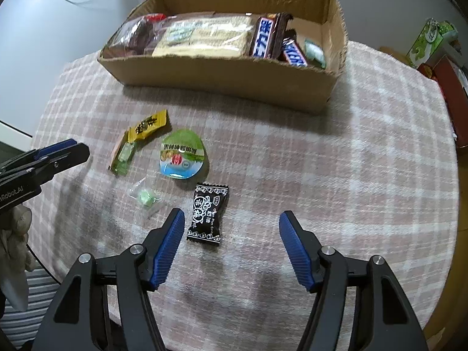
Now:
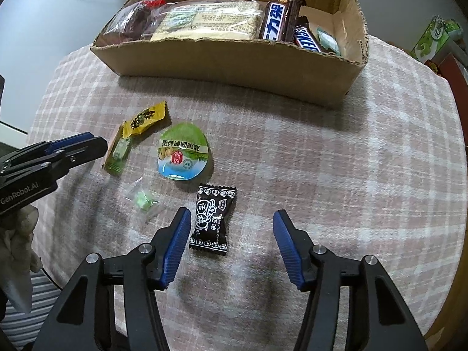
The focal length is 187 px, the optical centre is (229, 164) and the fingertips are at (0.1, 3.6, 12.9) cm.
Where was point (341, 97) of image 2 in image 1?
[324, 104]
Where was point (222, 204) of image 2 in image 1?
[216, 200]
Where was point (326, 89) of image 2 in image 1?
[309, 98]
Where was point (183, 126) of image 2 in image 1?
[182, 131]
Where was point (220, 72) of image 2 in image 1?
[214, 84]
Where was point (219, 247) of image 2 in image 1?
[213, 239]
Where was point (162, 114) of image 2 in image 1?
[163, 121]
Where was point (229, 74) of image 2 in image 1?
[222, 86]
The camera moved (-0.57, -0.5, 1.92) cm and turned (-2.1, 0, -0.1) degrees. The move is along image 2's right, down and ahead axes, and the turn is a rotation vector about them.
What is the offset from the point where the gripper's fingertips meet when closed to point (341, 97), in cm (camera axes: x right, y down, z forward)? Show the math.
Match in image 1: (324, 104)
Lens distortion: too large to triangulate
Depth by eye: about 11.9 cm
Right of the camera: about 8.6 cm
Down from the camera: about -5.2 cm
From the fingertips = (right, down, depth) - fingertips = (8.6, -5.2, 11.9) - (0.1, 3.6, 12.9) = (8.5, -8.8, -1.0) cm
Is that point where the fingertips would close? no
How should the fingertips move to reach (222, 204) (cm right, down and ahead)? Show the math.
Match in image 1: (216, 200)
Lens distortion: small
Without the rotation = (216, 200) rotated by (2.1, 0, 0.1) degrees = (216, 193)
Disparity in y = 193 - 204 = -11 px
Pixels from centre = 193 - 164 = 29 px
Depth = (focal length * move down - pixels from centre * move ahead) / disparity = (187 * (-0.5) - 29 * 1.92) / (-11) = (-93.5 - 55.68) / (-11) = -149.18 / (-11) = 13.6 cm
Right of the camera = (x - centre x) * depth / focal length = (222 - 229) * 13.6 / 187 = -0.5 cm
Down from the camera = (y - centre y) * depth / focal length = (204 - 164) * 13.6 / 187 = 2.9 cm
From the fingertips = (right, down, depth) - fingertips = (-0.5, 2.9, 13.6) - (0.1, 3.6, 12.9) = (-0.6, -0.7, 0.7) cm
Is that point where the fingertips would close? maybe
